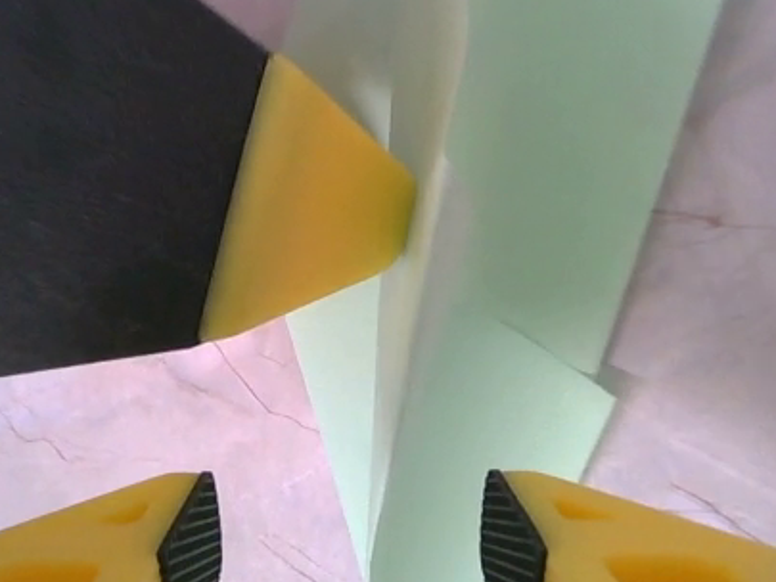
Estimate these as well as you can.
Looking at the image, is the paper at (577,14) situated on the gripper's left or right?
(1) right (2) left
(1)
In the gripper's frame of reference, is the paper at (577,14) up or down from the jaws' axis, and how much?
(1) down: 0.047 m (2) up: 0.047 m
(2)
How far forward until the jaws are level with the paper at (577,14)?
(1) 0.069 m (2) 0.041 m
(1)
